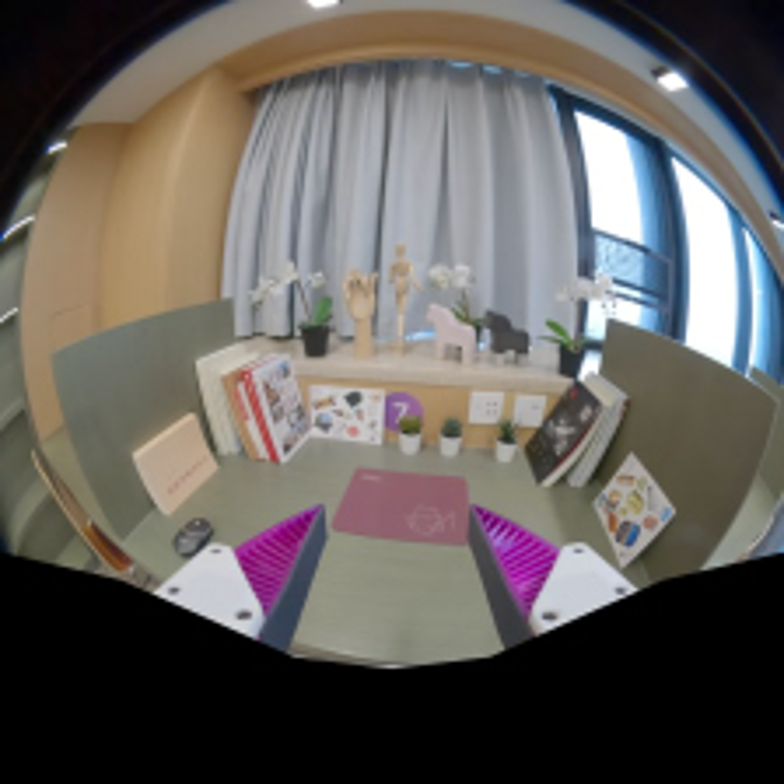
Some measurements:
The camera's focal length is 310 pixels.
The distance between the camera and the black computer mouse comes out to 42.4 cm.
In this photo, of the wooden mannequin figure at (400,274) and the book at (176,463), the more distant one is the wooden mannequin figure.
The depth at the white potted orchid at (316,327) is 83.0 cm.
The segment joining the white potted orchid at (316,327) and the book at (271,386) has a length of 22.5 cm.
